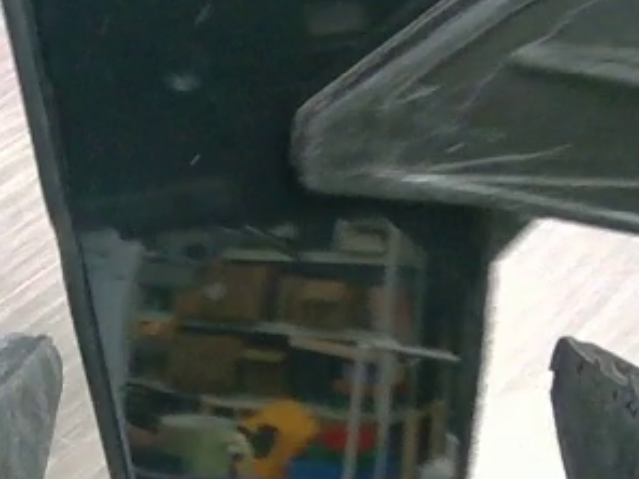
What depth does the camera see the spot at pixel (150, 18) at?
11.9 cm
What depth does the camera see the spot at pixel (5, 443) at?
12.1 cm
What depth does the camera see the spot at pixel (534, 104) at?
12.6 cm
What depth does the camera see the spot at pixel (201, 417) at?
16.0 cm
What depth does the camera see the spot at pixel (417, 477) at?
17.6 cm
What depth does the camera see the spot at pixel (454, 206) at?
14.1 cm
